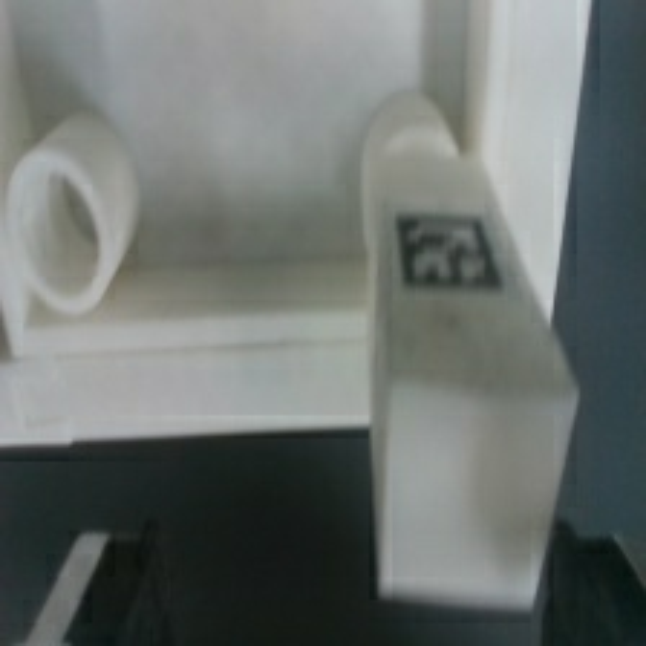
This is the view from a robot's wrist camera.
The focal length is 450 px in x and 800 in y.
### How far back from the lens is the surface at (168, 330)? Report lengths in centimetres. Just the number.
15.6

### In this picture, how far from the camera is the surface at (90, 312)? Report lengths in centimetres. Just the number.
15.9

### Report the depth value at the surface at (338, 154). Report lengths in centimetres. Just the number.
16.3

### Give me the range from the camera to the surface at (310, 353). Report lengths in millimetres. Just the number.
156

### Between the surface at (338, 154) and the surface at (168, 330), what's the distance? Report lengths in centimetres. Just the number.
6.9

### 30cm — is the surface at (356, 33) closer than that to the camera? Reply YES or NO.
YES

